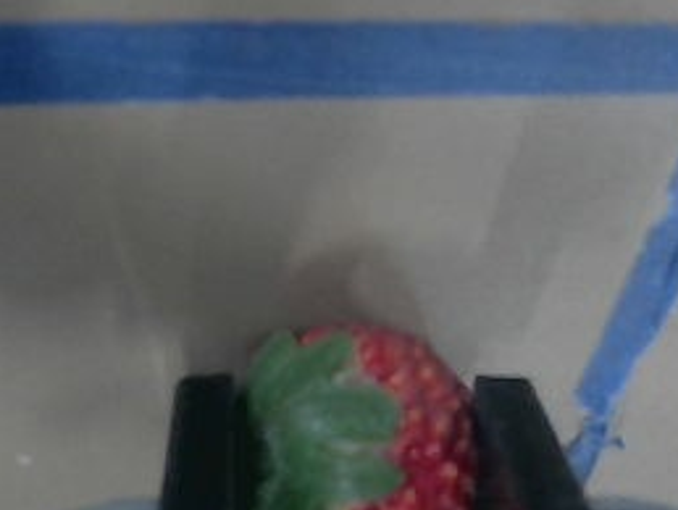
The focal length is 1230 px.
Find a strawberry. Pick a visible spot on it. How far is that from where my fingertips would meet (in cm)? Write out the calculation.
Where the fingertips would meet: pixel (355, 453), depth: about 15.9 cm
Strawberry: pixel (356, 406), depth: about 14.1 cm
Forward = object depth - fingertip depth = 14.1 - 15.9 = -1.8 cm
Right of the fingertips: about -0.1 cm
Down from the fingertips: about -1.0 cm
Straight-line distance = sqrt(forward^2 + right^2 + down^2) = sqrt((-1.8)^2 + (-0.1)^2 + (-1.0)^2) = 2.1 cm
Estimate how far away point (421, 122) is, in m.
0.140
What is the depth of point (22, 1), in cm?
11.6
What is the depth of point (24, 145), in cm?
12.6
